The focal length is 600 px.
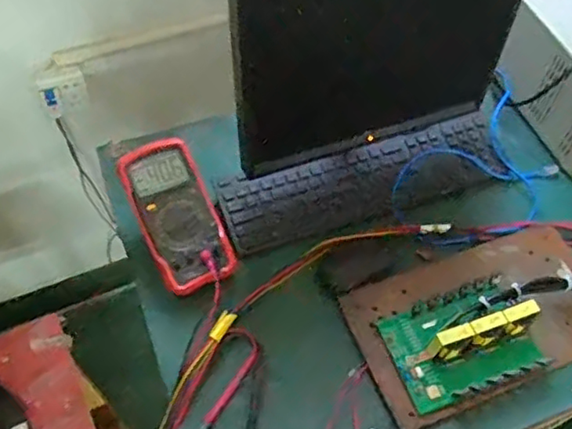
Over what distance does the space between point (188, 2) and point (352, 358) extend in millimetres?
893

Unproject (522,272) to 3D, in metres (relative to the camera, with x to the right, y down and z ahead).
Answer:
(0.326, 0.080, 0.834)

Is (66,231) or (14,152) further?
(66,231)

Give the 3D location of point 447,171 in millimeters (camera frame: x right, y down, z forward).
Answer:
(244, -65, 916)

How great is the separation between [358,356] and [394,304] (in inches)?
3.29

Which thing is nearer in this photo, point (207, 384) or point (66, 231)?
point (207, 384)

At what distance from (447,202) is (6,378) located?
2.280ft

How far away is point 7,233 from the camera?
1.405 m

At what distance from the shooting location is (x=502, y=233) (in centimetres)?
87.7

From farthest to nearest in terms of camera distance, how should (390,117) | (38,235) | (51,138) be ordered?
(38,235), (51,138), (390,117)

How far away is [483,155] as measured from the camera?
36.18 inches

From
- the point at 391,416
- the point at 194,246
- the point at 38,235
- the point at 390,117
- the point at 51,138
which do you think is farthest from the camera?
the point at 38,235

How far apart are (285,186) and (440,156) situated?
9.43 inches

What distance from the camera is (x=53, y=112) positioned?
102.8 centimetres

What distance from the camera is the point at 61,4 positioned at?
3.892ft

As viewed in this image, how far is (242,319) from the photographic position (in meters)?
0.773

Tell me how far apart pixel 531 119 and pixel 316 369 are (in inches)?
21.04

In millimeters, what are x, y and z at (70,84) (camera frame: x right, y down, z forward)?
(-367, -220, 1028)

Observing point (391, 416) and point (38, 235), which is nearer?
point (391, 416)

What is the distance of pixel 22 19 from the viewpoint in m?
1.151

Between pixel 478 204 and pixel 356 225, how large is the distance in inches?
7.41

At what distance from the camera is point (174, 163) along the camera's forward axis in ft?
2.627

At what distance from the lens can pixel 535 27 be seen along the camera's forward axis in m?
0.904
